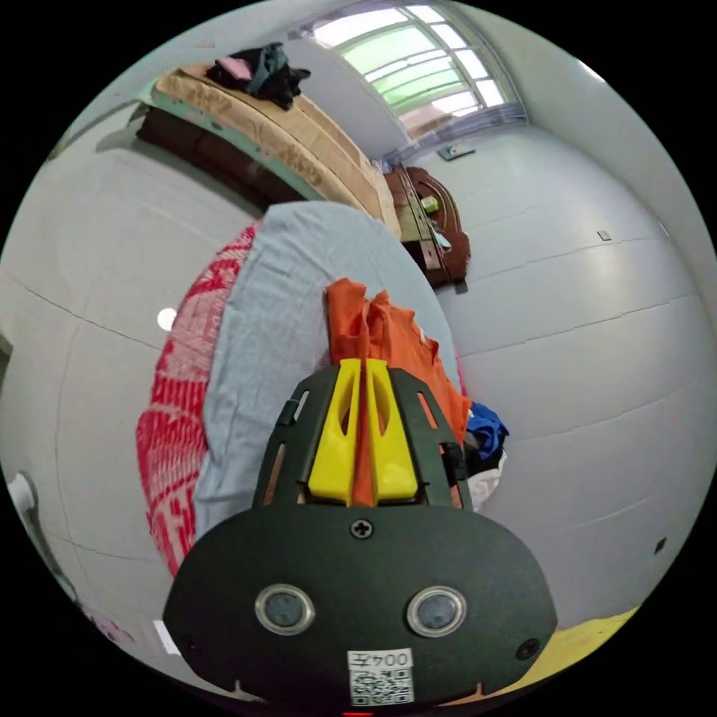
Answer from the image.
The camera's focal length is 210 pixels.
1. Which is further into the scene, the surface at <431, 347> or the surface at <336, 303>?
A) the surface at <336, 303>
B) the surface at <431, 347>
B)
2. Range to the surface at <333, 290>?
A) 1.460 metres
B) 0.359 metres
C) 0.724 metres
B)
3. Give the 3D distance separating the surface at <340, 317> and the surface at <431, 347>.
A) 0.521 metres
B) 0.351 metres
C) 0.775 metres
D) 1.152 metres
A)
4. depth from camera for the surface at <340, 317>
A) 0.350 metres
B) 0.173 metres
C) 0.085 metres
A)
